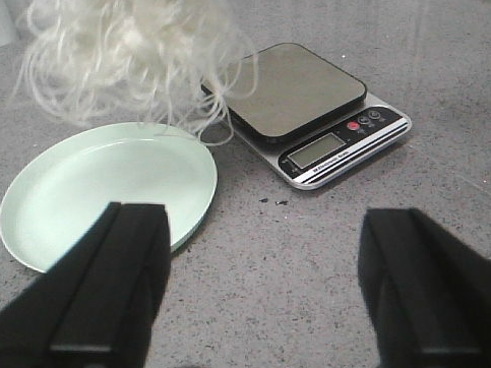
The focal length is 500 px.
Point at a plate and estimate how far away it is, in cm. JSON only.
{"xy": [126, 163], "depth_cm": 48.3}
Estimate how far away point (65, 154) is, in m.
0.49
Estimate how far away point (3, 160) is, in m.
0.50
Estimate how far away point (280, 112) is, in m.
0.48
